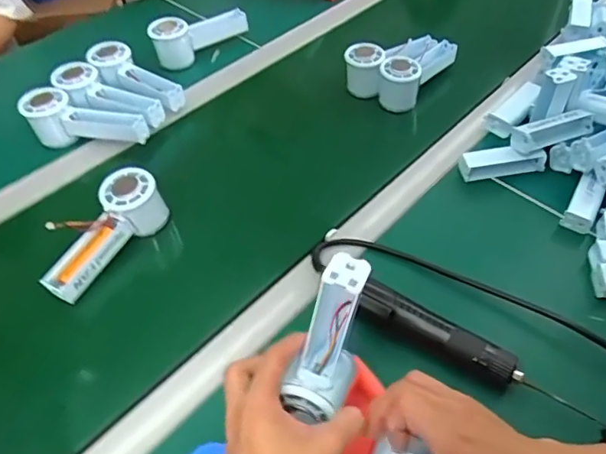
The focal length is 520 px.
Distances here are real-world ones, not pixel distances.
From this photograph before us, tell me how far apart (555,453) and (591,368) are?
18.6 centimetres

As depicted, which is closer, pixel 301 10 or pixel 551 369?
pixel 551 369

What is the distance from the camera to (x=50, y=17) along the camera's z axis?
189.3 centimetres

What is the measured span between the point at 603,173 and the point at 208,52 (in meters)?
0.634

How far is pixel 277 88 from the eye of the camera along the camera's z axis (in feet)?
3.259

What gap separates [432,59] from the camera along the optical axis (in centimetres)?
78.0

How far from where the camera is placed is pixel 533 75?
753mm

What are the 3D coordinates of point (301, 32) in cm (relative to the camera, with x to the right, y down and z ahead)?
(0.1, -35.6, 95.0)

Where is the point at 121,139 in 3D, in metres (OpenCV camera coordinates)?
(-0.230, -0.114, 0.702)

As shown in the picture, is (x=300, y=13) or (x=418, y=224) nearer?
(x=418, y=224)

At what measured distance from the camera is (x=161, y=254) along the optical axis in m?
0.673

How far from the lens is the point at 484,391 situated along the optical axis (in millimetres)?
464

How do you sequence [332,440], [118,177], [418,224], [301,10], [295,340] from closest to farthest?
[332,440] → [295,340] → [118,177] → [418,224] → [301,10]

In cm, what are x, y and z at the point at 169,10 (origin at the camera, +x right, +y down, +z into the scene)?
(-24.6, -41.0, 101.1)

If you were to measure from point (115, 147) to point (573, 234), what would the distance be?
22.78 inches

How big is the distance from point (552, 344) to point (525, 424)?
9.8 centimetres

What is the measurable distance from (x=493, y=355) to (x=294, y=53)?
0.666 m

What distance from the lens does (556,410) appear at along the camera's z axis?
1.445 ft

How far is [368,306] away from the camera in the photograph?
0.494 meters

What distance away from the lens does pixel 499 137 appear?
690 millimetres

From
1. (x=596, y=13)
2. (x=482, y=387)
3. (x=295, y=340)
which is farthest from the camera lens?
(x=596, y=13)

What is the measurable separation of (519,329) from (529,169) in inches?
8.78

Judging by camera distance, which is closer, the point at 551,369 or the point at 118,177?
the point at 551,369
